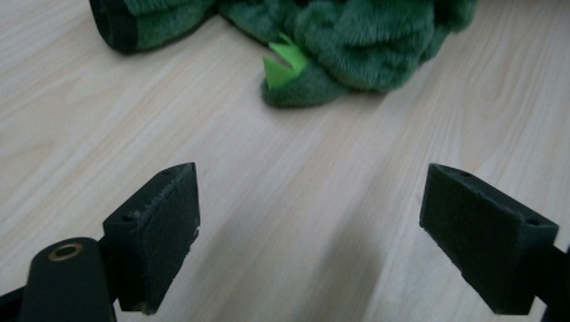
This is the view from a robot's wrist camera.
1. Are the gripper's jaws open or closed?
They are open.
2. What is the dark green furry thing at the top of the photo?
It looks like a plush toy, only partly in view.
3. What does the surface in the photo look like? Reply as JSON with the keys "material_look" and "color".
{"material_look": "wood grain", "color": "light beige"}
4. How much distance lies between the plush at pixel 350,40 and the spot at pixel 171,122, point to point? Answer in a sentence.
They're about 9.2 cm apart.
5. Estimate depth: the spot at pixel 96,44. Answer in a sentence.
It's 16.1 cm away.
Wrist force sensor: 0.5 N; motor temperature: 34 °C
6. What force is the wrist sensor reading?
The wrist force sensor reads 0.5 N.
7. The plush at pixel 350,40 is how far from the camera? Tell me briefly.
About 12.9 cm.
